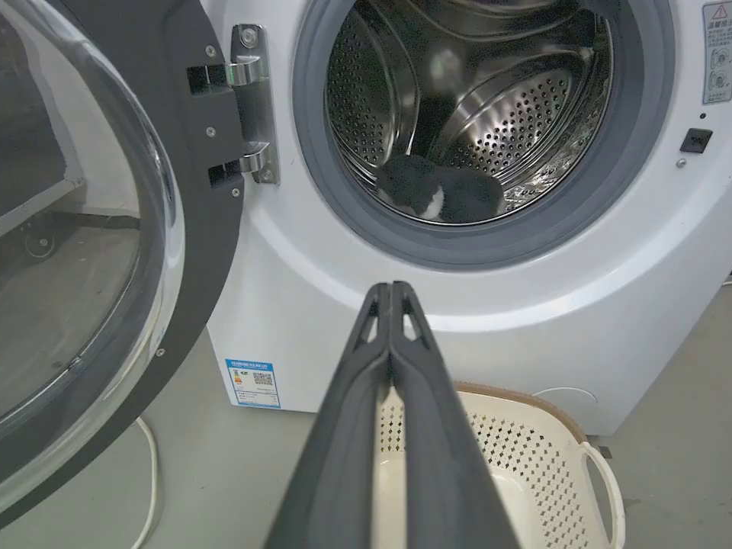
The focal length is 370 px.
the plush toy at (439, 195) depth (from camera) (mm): 536
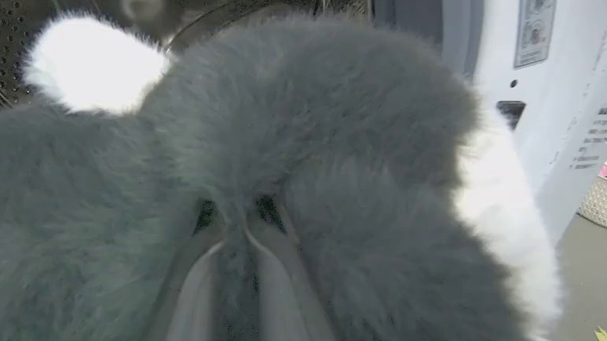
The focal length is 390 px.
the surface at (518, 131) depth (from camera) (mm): 288
